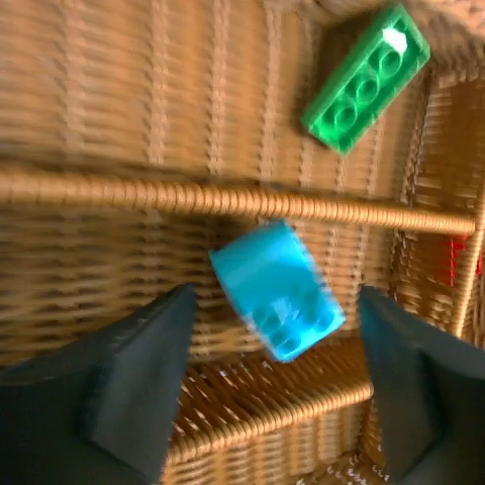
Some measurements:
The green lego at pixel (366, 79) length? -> 0.066 m.
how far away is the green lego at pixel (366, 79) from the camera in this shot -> 0.180 m.
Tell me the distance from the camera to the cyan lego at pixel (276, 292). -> 0.155 m.
